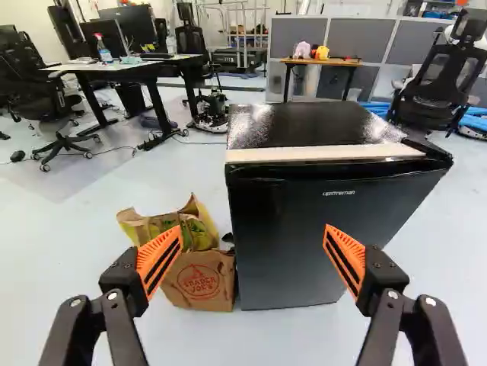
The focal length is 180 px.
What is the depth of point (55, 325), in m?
0.087
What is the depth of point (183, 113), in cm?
284.6
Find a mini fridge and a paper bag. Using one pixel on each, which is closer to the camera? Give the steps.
Mini fridge: at (308, 165), depth: about 34.2 cm
Paper bag: at (198, 282), depth: about 76.7 cm
Depths: 34.2 < 76.7
Answer: mini fridge
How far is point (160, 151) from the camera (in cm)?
196.1
